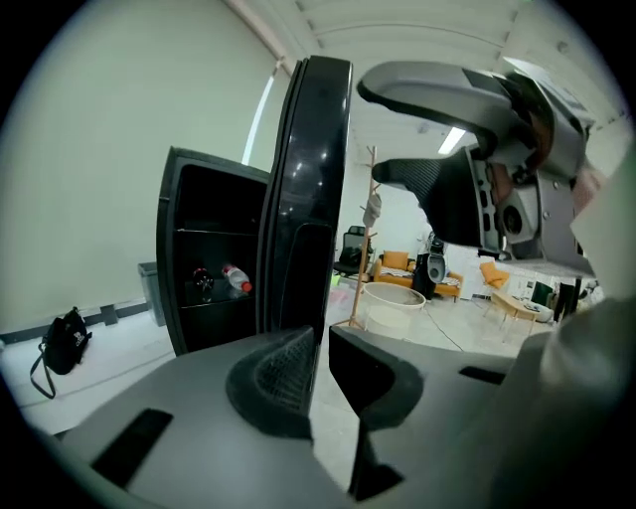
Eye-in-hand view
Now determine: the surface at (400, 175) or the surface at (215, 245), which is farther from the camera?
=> Seen from the camera, of the surface at (400, 175) and the surface at (215, 245) the further one is the surface at (215, 245).
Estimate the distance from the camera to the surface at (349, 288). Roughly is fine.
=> The estimated depth of the surface at (349, 288) from the camera is 217 centimetres.
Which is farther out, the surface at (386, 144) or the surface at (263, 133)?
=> Of the surface at (386, 144) and the surface at (263, 133), the one with the larger depth is the surface at (386, 144).
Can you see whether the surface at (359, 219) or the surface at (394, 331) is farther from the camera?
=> Out of the surface at (359, 219) and the surface at (394, 331), the one further from the camera is the surface at (359, 219).
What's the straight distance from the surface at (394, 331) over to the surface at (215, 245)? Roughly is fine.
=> A straight line from the surface at (394, 331) to the surface at (215, 245) would be 148 centimetres long.
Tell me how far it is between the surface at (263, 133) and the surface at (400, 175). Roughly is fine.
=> Measured in 3D, the distance from the surface at (263, 133) to the surface at (400, 175) is 140 centimetres.
